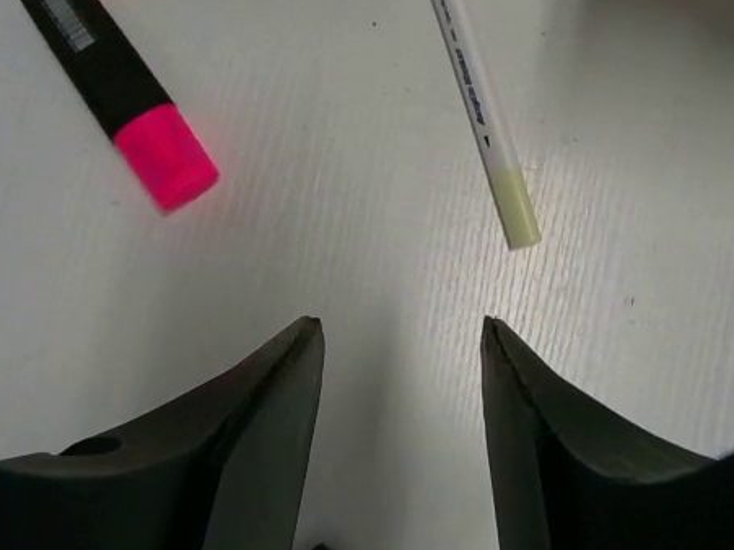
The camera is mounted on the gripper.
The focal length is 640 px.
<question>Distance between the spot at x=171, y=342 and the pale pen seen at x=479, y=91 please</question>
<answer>The distance of the spot at x=171, y=342 from the pale pen seen at x=479, y=91 is about 155 mm.</answer>
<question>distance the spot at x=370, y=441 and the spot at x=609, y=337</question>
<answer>The distance from the spot at x=370, y=441 to the spot at x=609, y=337 is 103 mm.</answer>
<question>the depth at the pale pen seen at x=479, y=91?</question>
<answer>From the lens, the pale pen seen at x=479, y=91 is about 251 mm away.</answer>
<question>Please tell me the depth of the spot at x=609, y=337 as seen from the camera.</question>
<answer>The spot at x=609, y=337 lies at roughly 247 mm from the camera.</answer>
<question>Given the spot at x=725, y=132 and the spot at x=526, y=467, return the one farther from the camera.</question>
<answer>Looking at the spot at x=725, y=132 and the spot at x=526, y=467, the one further back is the spot at x=725, y=132.</answer>
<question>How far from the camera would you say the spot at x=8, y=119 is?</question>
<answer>Seen from the camera, the spot at x=8, y=119 lies at a depth of 260 mm.</answer>
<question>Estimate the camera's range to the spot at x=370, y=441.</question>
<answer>In camera coordinates, the spot at x=370, y=441 has a depth of 247 mm.</answer>
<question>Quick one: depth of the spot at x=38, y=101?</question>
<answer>The camera sees the spot at x=38, y=101 at a depth of 260 mm.</answer>
